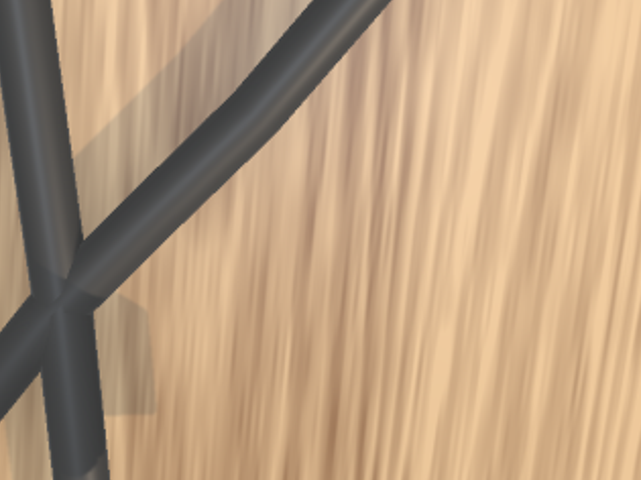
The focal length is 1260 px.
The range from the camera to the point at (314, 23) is 11.2 cm.
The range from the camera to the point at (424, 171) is 11.9 cm.
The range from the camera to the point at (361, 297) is 12.2 cm.
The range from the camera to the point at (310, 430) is 12.5 cm.
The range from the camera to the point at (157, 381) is 12.4 cm.
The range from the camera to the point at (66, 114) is 11.7 cm.
